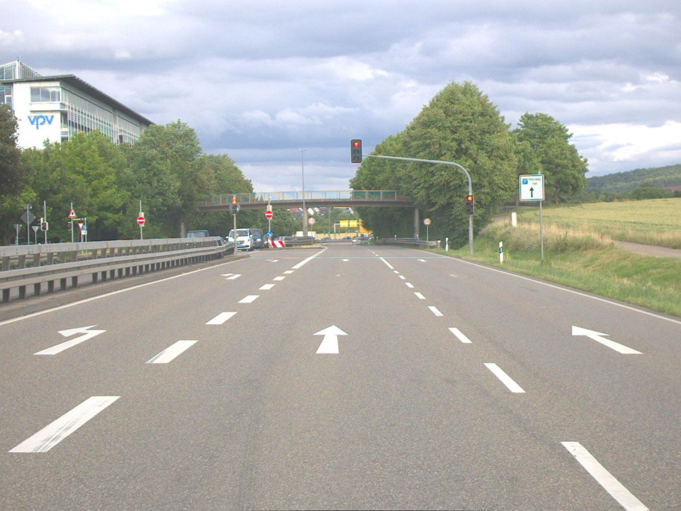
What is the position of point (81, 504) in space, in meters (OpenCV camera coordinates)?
(-1.40, 1.33, 7.89)

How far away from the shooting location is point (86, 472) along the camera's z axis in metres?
8.95

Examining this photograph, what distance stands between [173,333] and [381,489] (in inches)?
485

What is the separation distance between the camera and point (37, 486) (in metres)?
8.49

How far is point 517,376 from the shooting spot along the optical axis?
14.7 m

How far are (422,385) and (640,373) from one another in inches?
103

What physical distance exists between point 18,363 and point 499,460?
7.98 metres

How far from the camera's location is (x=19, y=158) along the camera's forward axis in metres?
71.4

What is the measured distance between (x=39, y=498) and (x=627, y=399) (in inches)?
254

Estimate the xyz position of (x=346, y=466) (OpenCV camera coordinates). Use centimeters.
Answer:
(4, 131, 908)

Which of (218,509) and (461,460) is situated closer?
(218,509)

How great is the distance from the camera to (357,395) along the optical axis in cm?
1290

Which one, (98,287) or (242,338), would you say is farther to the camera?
(98,287)

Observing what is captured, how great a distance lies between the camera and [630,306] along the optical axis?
90.9 ft

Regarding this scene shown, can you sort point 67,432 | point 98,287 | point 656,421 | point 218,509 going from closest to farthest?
point 218,509 < point 67,432 < point 656,421 < point 98,287

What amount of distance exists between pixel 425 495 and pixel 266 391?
5161 mm

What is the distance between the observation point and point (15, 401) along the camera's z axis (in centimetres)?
1262

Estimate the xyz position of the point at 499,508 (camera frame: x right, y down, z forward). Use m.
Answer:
(0.85, 1.35, 7.86)

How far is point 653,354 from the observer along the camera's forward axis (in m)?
17.3

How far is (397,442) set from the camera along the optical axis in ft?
33.6

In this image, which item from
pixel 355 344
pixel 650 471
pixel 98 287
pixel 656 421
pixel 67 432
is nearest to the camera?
pixel 650 471

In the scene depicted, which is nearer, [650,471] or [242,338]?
[650,471]

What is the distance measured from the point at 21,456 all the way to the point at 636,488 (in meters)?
3.93
